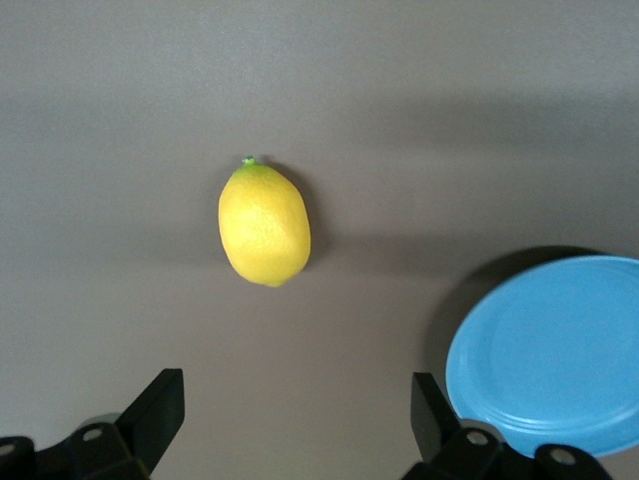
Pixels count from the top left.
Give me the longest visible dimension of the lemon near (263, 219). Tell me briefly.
Estimated 93 mm.
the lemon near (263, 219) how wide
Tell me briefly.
Close to 58 mm.
